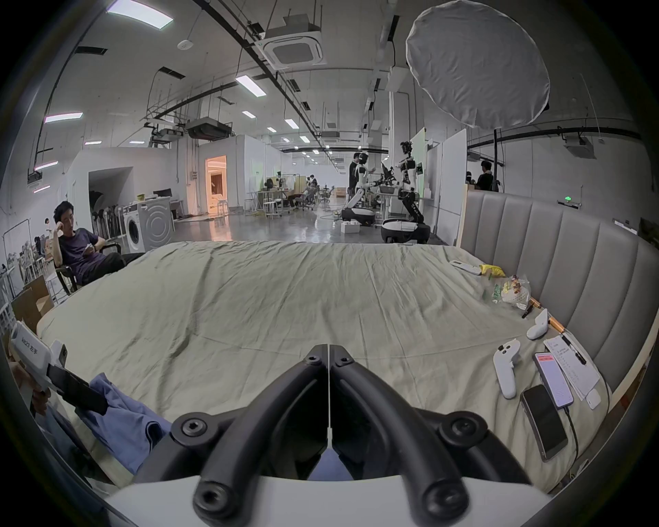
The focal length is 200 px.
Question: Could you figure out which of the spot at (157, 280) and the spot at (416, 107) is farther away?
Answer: spot at (416, 107)

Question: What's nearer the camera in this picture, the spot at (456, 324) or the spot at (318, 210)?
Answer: spot at (456, 324)

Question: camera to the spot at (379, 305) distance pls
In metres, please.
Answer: 0.49

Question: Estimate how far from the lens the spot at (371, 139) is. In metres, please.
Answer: 6.31

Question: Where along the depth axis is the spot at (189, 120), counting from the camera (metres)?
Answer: 4.59

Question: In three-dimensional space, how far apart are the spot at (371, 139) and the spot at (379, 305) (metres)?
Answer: 7.69

